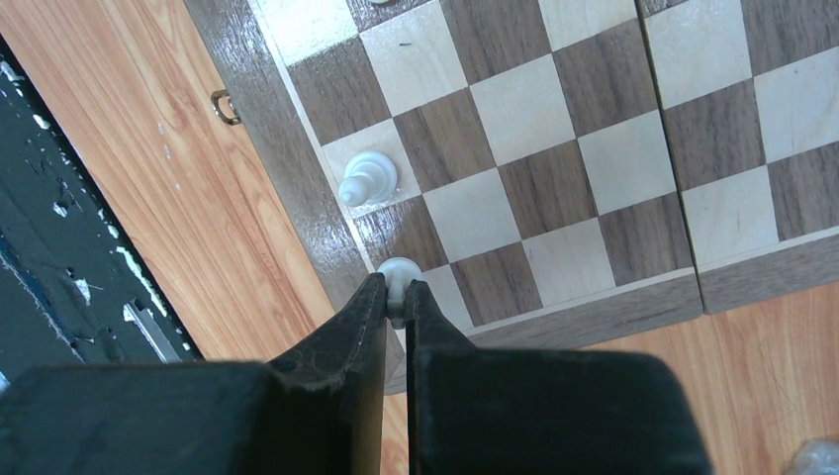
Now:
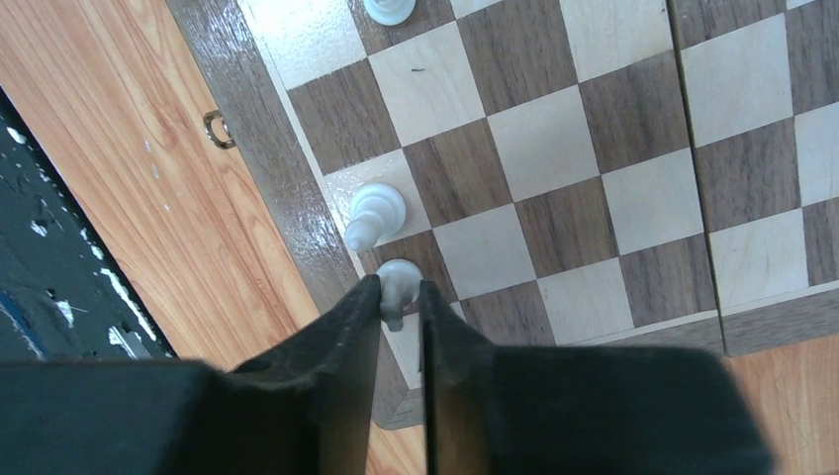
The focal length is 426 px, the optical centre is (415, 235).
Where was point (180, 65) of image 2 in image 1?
[190, 52]
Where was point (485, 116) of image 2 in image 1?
[467, 85]
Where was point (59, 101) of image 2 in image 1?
[81, 88]
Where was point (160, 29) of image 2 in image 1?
[172, 18]
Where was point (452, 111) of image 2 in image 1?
[437, 81]
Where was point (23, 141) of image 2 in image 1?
[47, 126]
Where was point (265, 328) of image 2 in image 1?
[269, 301]
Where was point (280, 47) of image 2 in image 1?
[280, 27]
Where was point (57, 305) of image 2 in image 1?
[76, 283]
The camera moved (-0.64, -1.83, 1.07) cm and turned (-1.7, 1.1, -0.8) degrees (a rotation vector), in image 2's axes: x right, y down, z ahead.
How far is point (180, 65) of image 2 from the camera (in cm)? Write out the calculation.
In image 1: (190, 52)
Lens distortion: small
Corrected for the turn = (190, 52) rotated by (1.7, -1.1, 0.8) degrees = (179, 32)
Disparity in y = 32 - 65 = -33 px
Pixels from centre = 32 - 235 = -203 px
Depth = (focal length * move down - pixels from centre * move ahead) / disparity = (426 * (-1.83) - (-203) * 1.07) / (-33) = (-779.58 - (-217.21)) / (-33) = -562.37 / (-33) = 17.0 cm
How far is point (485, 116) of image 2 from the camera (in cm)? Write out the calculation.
In image 1: (467, 85)
Lens distortion: small
Corrected for the turn = (467, 85) rotated by (1.7, -1.1, 0.8) degrees = (461, 72)
Disparity in y = 72 - 116 = -44 px
Pixels from centre = 72 - 235 = -163 px
Depth = (focal length * move down - pixels from centre * move ahead) / disparity = (426 * (-1.83) - (-163) * 1.07) / (-44) = (-779.58 - (-174.41)) / (-44) = -605.17 / (-44) = 13.8 cm
